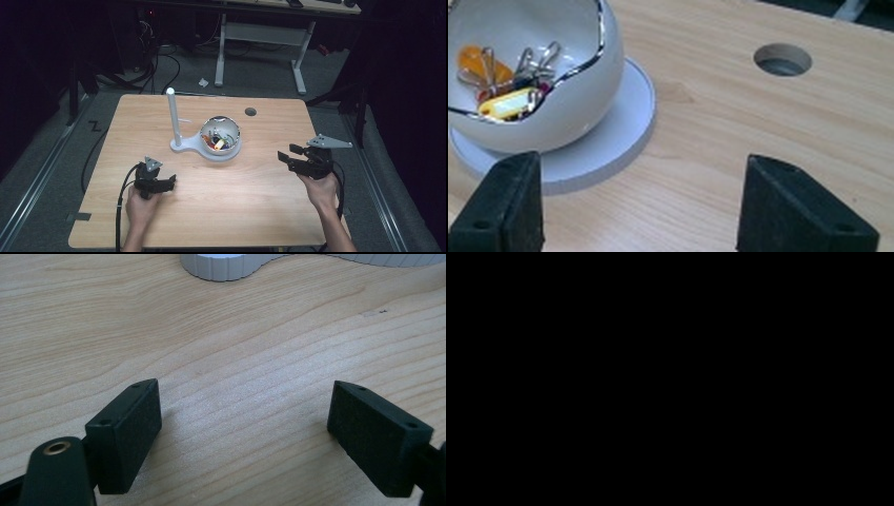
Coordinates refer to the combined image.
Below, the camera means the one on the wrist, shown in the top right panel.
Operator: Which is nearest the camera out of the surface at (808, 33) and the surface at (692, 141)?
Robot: The surface at (692, 141).
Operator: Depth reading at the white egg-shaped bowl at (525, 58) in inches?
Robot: 14.1 inches.
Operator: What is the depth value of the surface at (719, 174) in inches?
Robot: 12.9 inches.
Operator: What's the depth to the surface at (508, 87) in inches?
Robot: 13.5 inches.
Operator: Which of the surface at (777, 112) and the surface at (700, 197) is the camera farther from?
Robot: The surface at (777, 112).
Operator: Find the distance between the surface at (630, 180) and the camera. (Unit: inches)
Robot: 12.6 inches.
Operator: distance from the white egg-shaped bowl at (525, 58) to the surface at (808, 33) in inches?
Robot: 10.5 inches.
